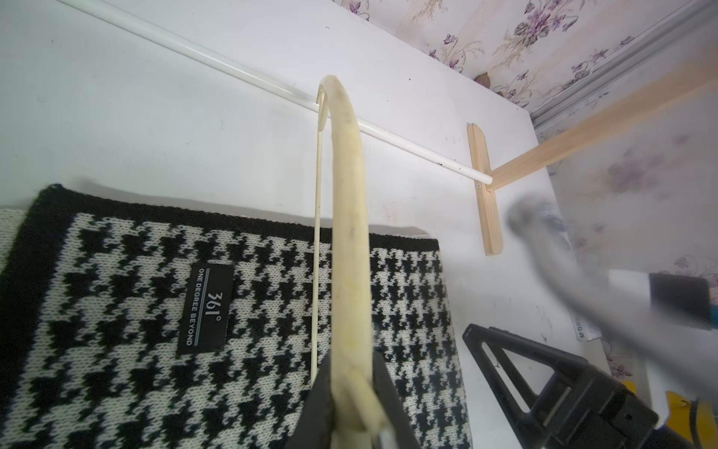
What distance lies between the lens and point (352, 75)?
1.185 feet

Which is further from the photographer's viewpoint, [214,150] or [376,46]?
[376,46]

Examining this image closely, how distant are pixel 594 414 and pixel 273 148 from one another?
12.35 inches

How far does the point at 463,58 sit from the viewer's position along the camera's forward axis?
1.711 feet

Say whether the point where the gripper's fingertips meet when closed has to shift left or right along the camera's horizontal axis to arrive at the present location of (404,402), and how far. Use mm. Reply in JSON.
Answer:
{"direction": "right", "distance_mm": 45}

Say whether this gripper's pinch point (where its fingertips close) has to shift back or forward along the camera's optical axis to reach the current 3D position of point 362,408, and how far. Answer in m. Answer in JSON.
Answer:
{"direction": "back", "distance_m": 0.029}

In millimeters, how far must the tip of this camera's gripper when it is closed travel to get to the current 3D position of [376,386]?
20

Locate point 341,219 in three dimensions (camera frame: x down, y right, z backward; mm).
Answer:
(-1, -4, -84)

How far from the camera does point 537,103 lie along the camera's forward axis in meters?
0.64

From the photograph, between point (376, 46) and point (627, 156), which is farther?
point (627, 156)

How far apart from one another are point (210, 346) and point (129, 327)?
0.05 m

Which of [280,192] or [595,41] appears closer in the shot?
[280,192]

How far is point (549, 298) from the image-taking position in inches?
16.19

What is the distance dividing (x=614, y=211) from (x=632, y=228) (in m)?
0.04

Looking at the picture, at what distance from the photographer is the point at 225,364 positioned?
175 millimetres

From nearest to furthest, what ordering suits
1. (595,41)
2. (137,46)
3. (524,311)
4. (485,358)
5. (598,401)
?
(598,401), (485,358), (137,46), (524,311), (595,41)

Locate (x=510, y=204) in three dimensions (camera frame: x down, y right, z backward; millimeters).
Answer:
(-28, 275, -443)

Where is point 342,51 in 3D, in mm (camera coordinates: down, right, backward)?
(-234, -17, -368)

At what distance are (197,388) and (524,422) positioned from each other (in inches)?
8.49

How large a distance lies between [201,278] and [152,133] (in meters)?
0.13

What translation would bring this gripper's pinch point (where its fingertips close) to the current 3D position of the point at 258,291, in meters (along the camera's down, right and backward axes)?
(0.001, -0.075, -0.102)

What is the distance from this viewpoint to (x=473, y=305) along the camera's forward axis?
330mm

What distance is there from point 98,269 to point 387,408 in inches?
7.79

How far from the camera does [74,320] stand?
0.15m

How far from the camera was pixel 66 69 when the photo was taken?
0.20m

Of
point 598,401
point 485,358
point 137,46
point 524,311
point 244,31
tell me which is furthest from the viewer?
point 524,311

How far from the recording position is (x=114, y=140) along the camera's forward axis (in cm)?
20.5
